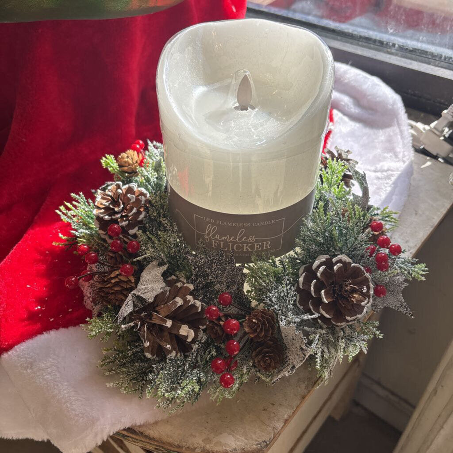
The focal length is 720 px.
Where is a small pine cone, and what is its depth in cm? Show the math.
Pixel: (170, 320)
Opposite edges: (148, 357), (191, 285)
Apparent span = √((191 − 148)² + (357 − 285)²) = 84 px
Real span ≈ 5.3 cm
Depth = focal length × real span / apparent span = 720 × 5.3 / 84 = 45.4 cm
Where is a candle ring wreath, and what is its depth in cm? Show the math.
Pixel: (223, 297)
Opposite edges: (65, 284), (421, 278)
Apparent span = √((421 − 65)² + (284 − 278)²) = 356 px
Real span ≈ 23.4 cm
Depth = focal length × real span / apparent span = 720 × 23.4 / 356 = 47.3 cm
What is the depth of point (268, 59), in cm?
50.2
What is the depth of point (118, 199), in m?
0.52
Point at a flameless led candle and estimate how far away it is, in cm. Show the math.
Pixel: (243, 131)
Opposite edges: (238, 260), (248, 19)
Apparent span = √((248 − 238)² + (260 − 19)²) = 241 px
Real span ≈ 15.8 cm
Depth = focal length × real span / apparent span = 720 × 15.8 / 241 = 47.2 cm
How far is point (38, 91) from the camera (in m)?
0.61
